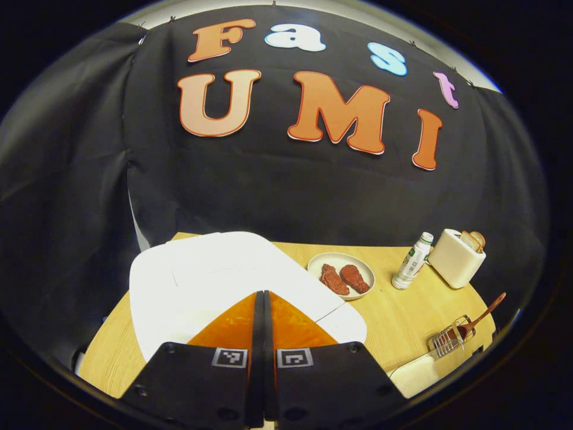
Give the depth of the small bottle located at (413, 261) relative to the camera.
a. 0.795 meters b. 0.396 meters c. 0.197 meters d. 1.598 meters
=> b.
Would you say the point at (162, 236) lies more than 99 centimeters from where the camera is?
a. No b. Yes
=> a.
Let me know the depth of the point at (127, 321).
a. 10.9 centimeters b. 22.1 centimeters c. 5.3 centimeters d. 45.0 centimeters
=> b.
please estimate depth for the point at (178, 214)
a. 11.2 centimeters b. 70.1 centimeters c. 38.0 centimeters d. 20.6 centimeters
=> b.
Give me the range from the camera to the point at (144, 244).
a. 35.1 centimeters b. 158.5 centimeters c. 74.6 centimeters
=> c.
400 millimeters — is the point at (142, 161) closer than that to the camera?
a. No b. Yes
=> a.
